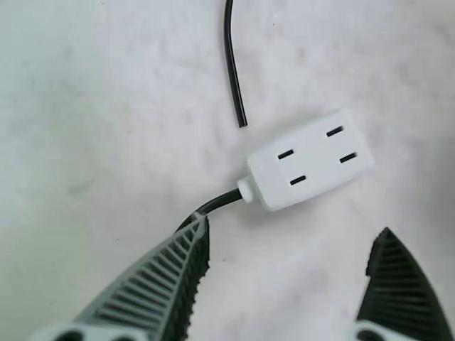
4.5 cm of clearance, enough for the white outlet socket? True or false? -> True
I want to know how far the white outlet socket is from the camera. -> Roughly 13 cm
What's the physical length of the white outlet socket? -> Roughly 6 cm
